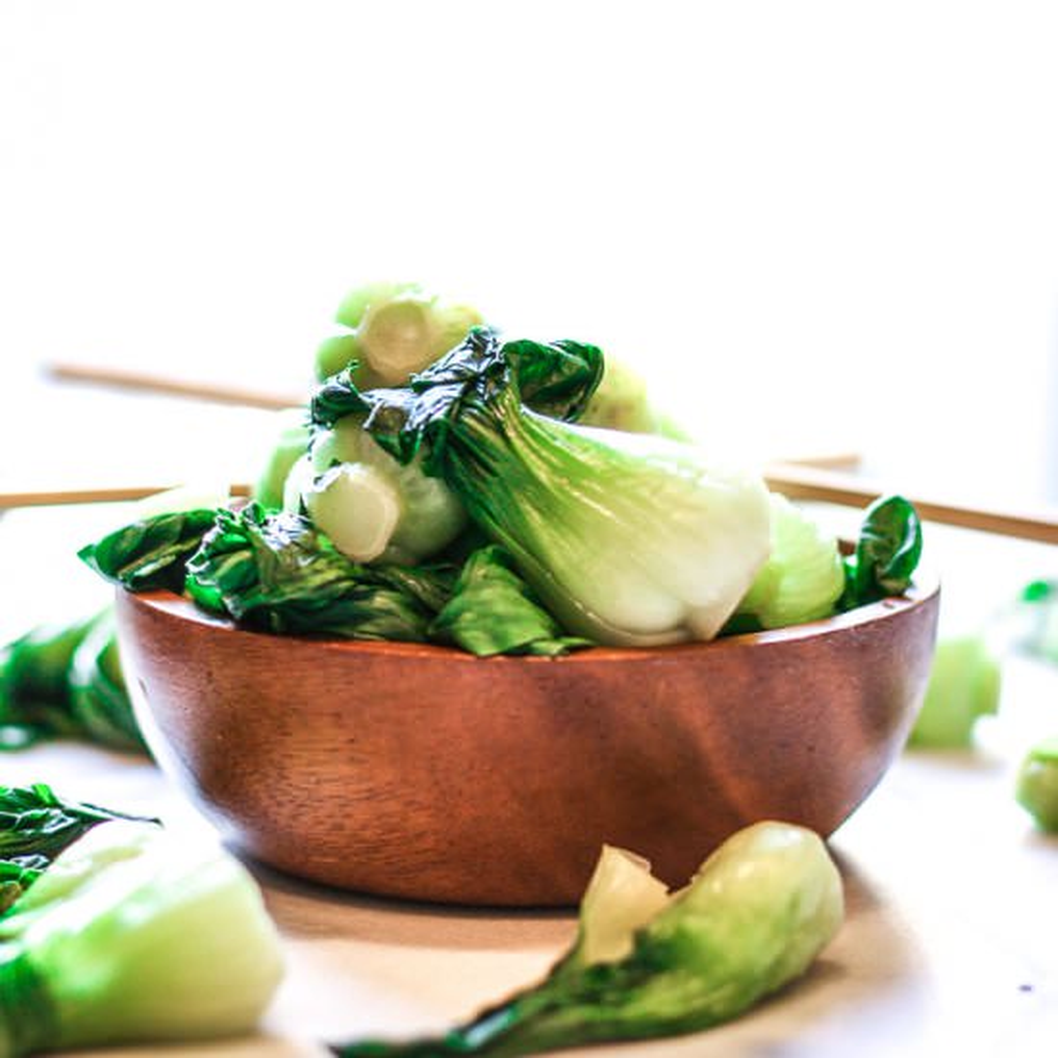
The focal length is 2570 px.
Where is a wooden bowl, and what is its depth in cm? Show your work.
Pixel: (516, 743)
Edges: (152, 749), (908, 726)
Size in pixels = sqrt((908 - 152)^2 + (749 - 726)^2) = 756 px
True size ≈ 14.3 cm
Distance from the camera = focal length * true size / size in pixels = 2570 * 14.3 / 756 = 48.6 cm
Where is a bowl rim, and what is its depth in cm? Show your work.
Pixel: (583, 654)
Edges: (122, 597), (935, 591)
Size in pixels = sqrt((935 - 122)^2 + (597 - 591)^2) = 813 px
True size ≈ 16.1 cm
Distance from the camera = focal length * true size / size in pixels = 2570 * 16.1 / 813 = 50.9 cm
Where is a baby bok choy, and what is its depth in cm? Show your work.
Pixel: (574, 489)
Edges: (339, 374), (743, 593)
Size in pixels = sqrt((743 - 339)^2 + (593 - 374)^2) = 460 px
True size ≈ 8.7 cm
Distance from the camera = focal length * true size / size in pixels = 2570 * 8.7 / 460 = 48.6 cm
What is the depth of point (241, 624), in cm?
49.3
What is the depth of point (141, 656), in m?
0.510
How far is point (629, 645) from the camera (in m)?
0.485
